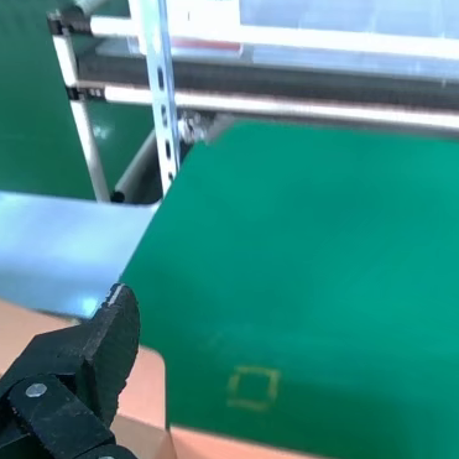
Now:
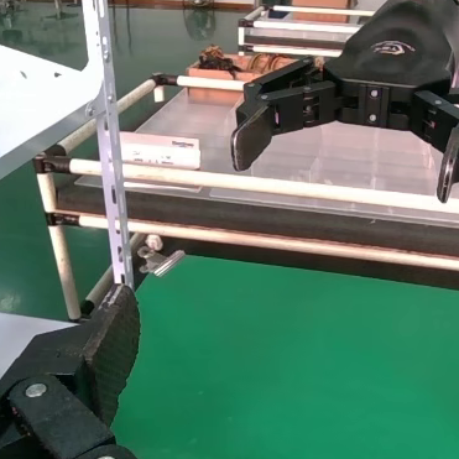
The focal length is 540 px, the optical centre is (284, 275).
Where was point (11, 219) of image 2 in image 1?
[21, 120]
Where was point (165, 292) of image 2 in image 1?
[219, 158]
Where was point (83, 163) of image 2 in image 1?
[107, 23]
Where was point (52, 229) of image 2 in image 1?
[75, 105]
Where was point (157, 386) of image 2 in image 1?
[227, 258]
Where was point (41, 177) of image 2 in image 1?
[58, 41]
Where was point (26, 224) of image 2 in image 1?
[37, 125]
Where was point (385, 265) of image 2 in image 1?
[454, 135]
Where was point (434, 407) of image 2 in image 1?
out of view
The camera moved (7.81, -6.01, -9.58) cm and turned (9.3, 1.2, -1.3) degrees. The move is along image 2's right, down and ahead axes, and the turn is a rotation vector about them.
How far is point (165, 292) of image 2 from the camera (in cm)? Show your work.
Same point in image 1: (219, 158)
Lens distortion: small
Without the rotation = (219, 158) rotated by (-9.3, -1.2, 1.3) degrees = (211, 246)
Shift in x = 211 - 165 = 46 px
Pixels from centre = 211 - 284 = -73 px
Depth = (focal length × move right - pixels from centre × move ahead) / shift = (540 × 7.81 - (-73) × (-9.58)) / 46 = (4217.4 - 699.34) / 46 = 3518.06 / 46 = 76.5 cm
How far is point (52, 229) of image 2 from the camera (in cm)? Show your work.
Same point in image 1: (75, 105)
Lens distortion: small
Without the rotation = (75, 105) rotated by (-9.3, -1.2, 1.3) degrees = (73, 192)
Shift in y = 192 - 229 = -37 px
Pixels from centre = 192 - 275 = -83 px
Depth = (focal length × move down - pixels from centre × move ahead) / shift = (540 × (-6.01) - (-83) × (-9.58)) / (-37) = (-3245.4 - 795.14) / (-37) = -4040.54 / (-37) = 109.2 cm
